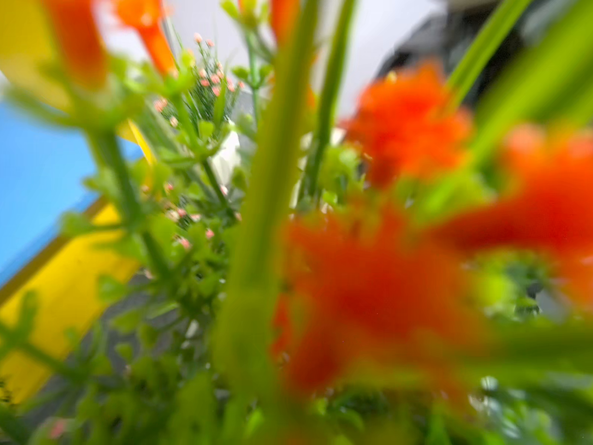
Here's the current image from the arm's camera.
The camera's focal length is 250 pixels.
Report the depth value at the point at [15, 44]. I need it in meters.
That's 0.205 meters.
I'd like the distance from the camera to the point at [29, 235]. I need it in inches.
That's 7.8 inches.
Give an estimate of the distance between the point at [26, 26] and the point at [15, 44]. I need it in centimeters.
It comes to 3.8 centimeters.
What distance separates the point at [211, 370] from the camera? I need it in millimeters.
Depth: 62 millimeters.
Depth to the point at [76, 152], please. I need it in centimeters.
Around 24.9 centimeters.
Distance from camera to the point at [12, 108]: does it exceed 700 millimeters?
no
